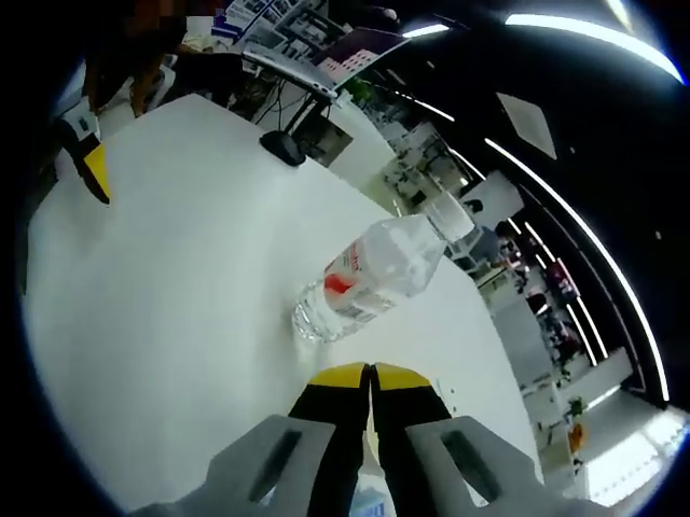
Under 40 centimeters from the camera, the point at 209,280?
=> yes
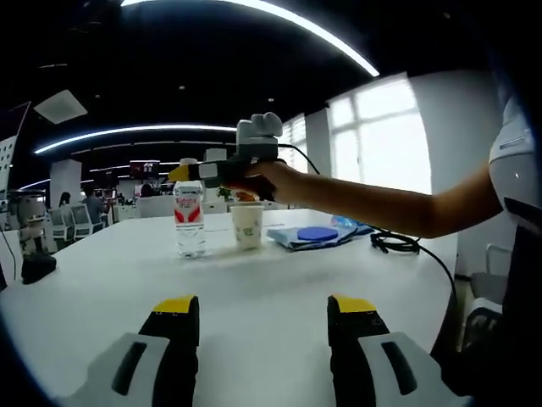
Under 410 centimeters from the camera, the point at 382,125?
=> yes
